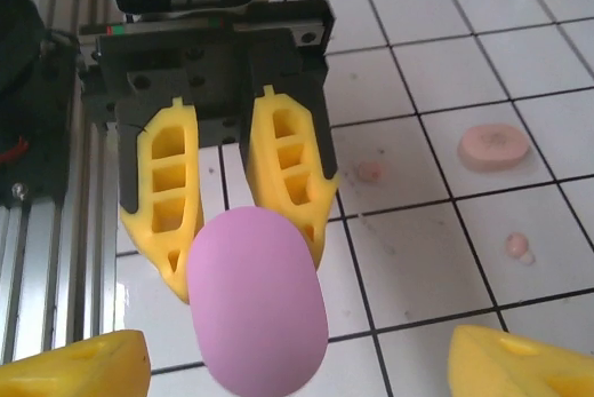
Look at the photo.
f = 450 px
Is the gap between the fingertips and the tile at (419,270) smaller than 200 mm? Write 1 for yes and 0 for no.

0

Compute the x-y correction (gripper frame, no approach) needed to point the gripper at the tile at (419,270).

105 mm right / 155 mm down

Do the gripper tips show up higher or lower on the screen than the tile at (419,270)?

lower

